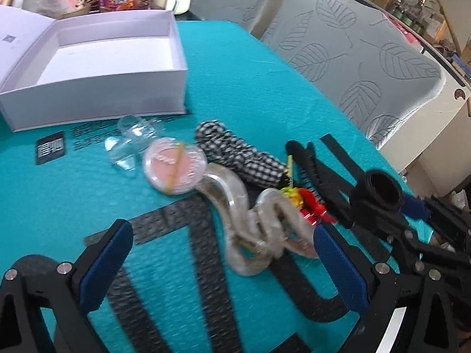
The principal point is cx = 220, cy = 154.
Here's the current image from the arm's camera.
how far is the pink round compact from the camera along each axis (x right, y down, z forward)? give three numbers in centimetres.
(-4.0, 0.8, 18.3)
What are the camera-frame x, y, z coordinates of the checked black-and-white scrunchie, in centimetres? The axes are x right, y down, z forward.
(3.4, 1.0, 19.3)
